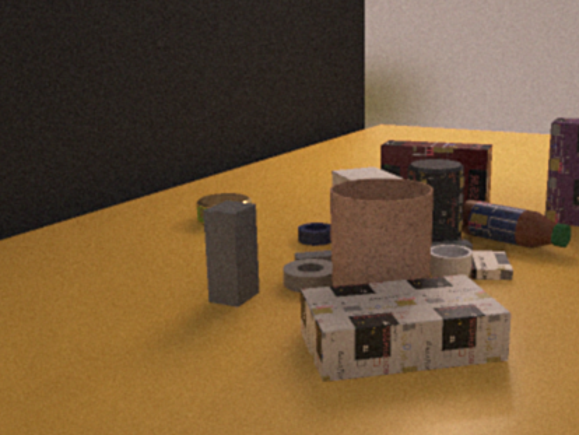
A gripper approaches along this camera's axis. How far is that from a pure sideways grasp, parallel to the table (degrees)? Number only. 15
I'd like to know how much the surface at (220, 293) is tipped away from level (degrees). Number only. 90
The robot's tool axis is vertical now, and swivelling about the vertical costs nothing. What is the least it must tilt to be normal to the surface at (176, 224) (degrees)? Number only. 0
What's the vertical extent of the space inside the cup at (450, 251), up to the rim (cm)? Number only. 3
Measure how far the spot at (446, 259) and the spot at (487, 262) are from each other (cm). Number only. 8
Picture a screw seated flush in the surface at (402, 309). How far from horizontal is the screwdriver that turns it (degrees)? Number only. 90
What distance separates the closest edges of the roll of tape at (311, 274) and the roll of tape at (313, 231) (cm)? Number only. 11
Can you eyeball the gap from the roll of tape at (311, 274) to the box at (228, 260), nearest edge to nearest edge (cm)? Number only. 3
